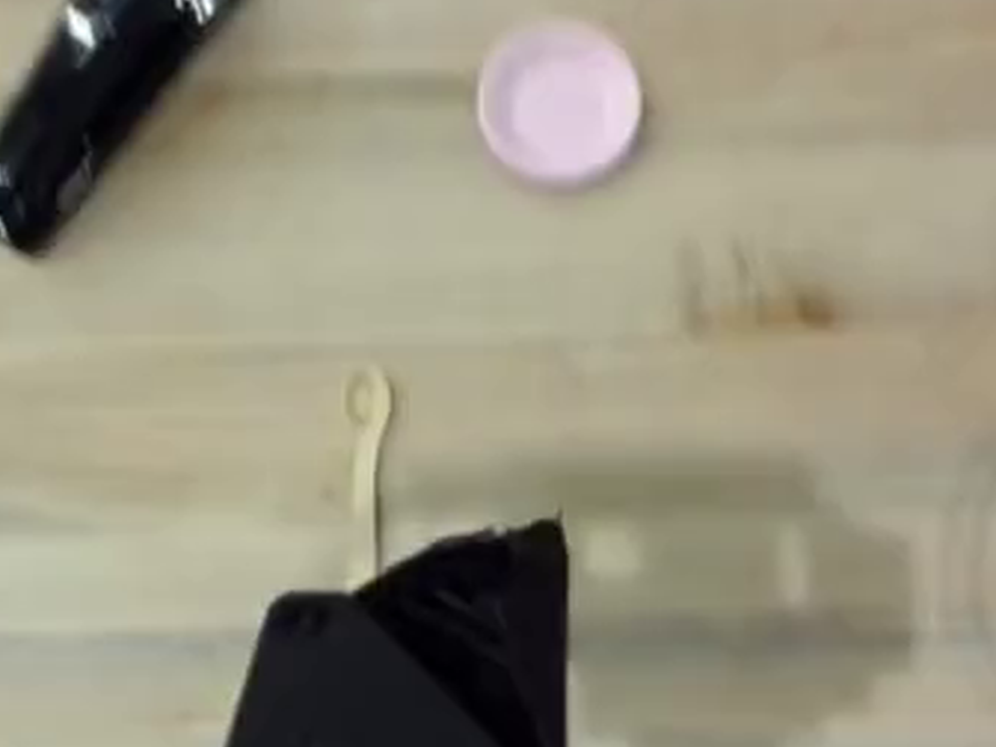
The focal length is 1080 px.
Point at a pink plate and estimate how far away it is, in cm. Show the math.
Location: (561, 93)
Opposite edges: (478, 103), (641, 103)
Span in pixels = 641 - 478 = 163 px
True span ≈ 7.9 cm
Distance from the camera = focal length · true span / span in pixels = 1080 · 7.9 / 163 = 52.3 cm
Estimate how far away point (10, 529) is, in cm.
52.4
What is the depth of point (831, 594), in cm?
51.6
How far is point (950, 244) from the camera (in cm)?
52.5
